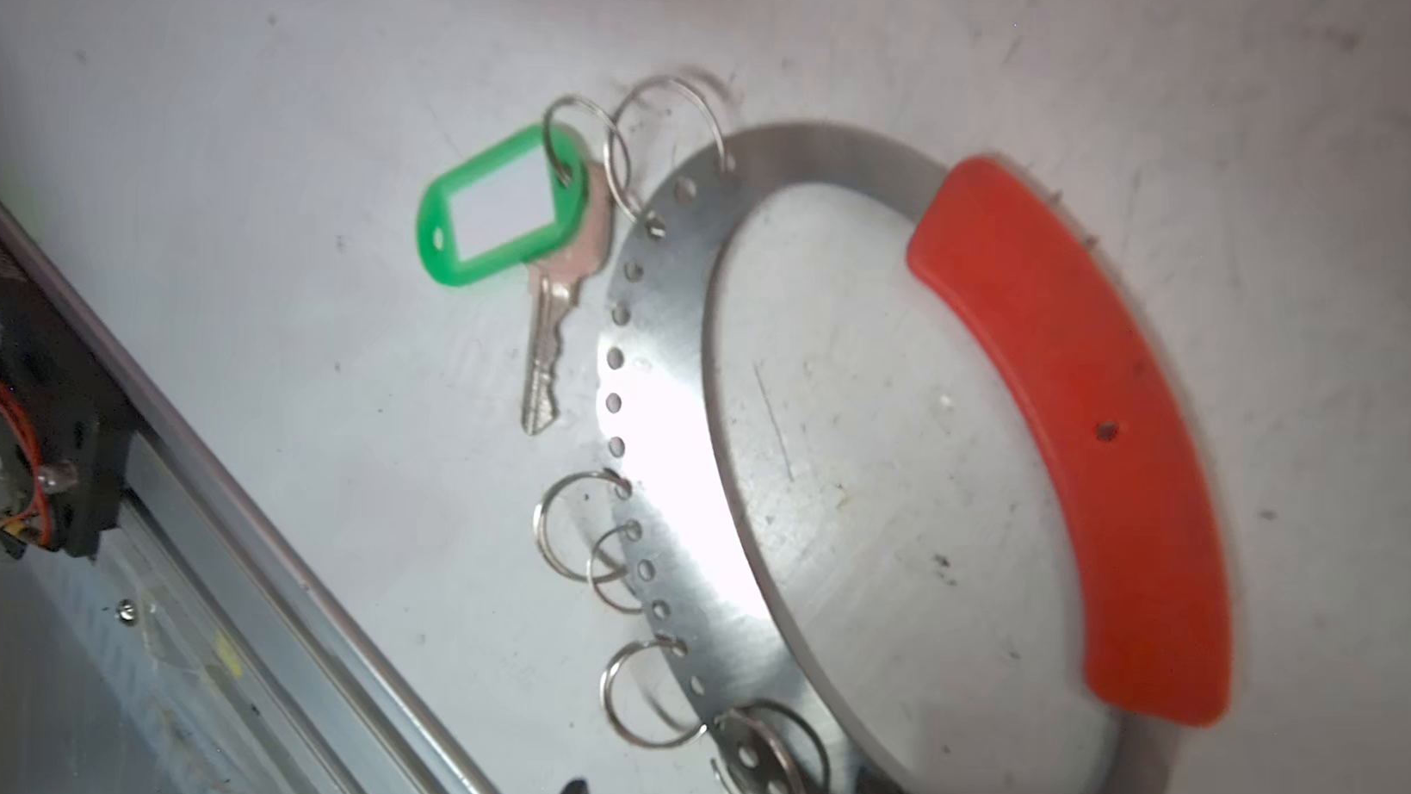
1. the green tag broader than 1 cm
Return a boolean.
true
2. Does the red curved segment or the green tag sit farther from the camera?
the green tag
